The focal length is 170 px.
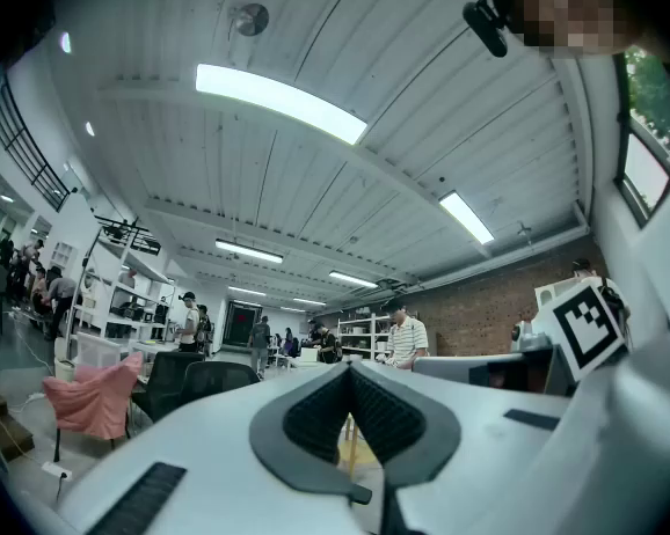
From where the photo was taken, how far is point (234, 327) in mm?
4901

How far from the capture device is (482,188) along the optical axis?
159.7 centimetres

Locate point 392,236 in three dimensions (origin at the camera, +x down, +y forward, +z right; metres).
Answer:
(-0.512, 2.777, 0.940)

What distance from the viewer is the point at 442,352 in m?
3.10

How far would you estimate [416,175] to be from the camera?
167.2cm

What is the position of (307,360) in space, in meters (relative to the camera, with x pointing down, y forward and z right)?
(1.684, 2.911, -0.504)

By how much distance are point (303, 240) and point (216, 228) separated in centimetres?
147.3

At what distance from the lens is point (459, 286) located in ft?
10.44

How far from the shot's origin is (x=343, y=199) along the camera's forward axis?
7.080ft

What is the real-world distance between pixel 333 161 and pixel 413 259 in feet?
8.40

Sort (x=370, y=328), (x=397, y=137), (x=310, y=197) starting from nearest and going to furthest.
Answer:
(x=397, y=137) < (x=310, y=197) < (x=370, y=328)

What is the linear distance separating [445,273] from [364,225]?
7.448 ft

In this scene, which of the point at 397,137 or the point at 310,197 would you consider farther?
the point at 310,197

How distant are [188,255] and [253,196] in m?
3.00

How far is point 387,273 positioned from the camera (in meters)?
3.82

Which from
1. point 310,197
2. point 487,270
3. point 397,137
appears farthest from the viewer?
point 487,270

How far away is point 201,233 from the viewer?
3041 millimetres

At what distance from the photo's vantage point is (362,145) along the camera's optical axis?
4.793 ft

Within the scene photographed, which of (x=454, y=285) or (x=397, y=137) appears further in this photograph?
(x=454, y=285)

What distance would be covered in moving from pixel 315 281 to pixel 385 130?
406.2 cm

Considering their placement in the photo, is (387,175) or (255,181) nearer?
(387,175)

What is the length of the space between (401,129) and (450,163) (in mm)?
644

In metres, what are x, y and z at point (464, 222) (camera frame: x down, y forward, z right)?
(-0.530, 1.705, 1.476)
